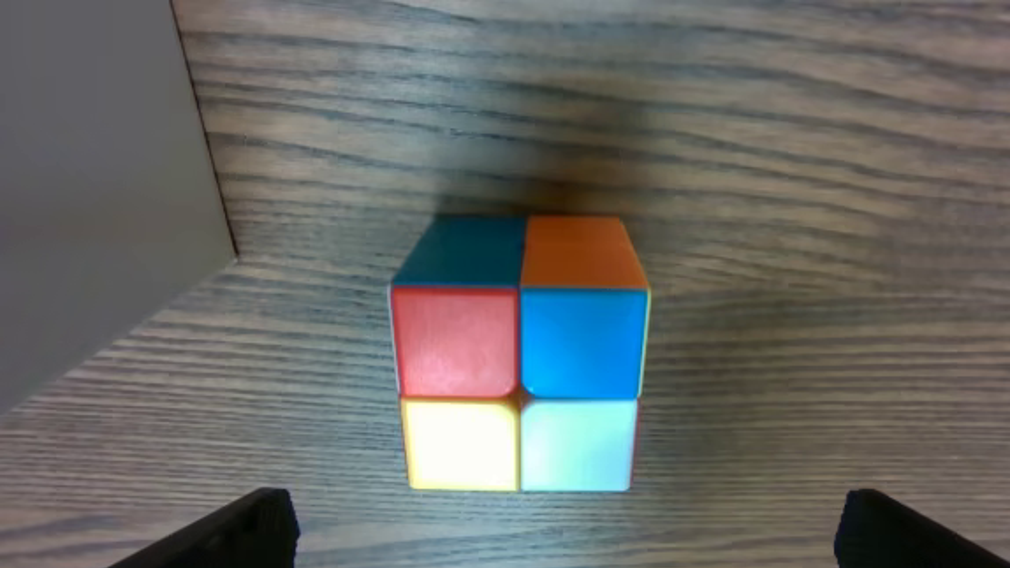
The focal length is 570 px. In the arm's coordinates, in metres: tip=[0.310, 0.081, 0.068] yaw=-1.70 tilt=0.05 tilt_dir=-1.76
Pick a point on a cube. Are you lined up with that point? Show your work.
Cube: pixel (576, 431)
Where the gripper would land: (552, 427)
Error right in the picture ≈ 0.005 m
Error up in the picture ≈ -0.001 m
Picture right, in the arm's axes = (cos(yaw), sin(yaw)) = (cos(-1.70), sin(-1.70)) = (-0.129, -0.992)
Picture up, in the arm's axes = (-sin(yaw), cos(yaw)) = (0.992, -0.129)
Move = error right × picture right + error up × picture up = 0.005 × (-0.129, -0.992) + (-0.001) × (0.992, -0.129) = (-0.002, -0.005) m
Goal = tip + move = (0.310, 0.081) + (-0.002, -0.005) = (0.308, 0.076) m
Length of the move = √((-0.002)² + (-0.005)²) = 0.005 m
Lined up (within 0.02 m)? 0.005 < 0.02, so yes
